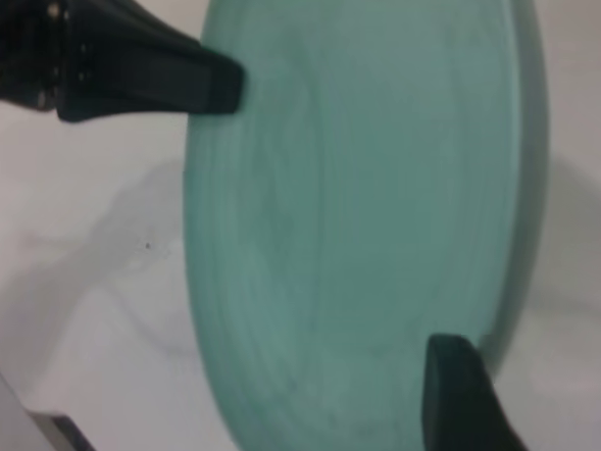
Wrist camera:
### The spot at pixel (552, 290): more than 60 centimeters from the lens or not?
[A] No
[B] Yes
A

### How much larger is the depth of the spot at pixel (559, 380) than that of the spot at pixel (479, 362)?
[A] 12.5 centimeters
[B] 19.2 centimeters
B

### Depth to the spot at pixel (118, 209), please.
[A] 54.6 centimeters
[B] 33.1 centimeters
A

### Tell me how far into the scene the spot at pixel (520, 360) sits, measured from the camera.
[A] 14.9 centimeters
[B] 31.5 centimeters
B

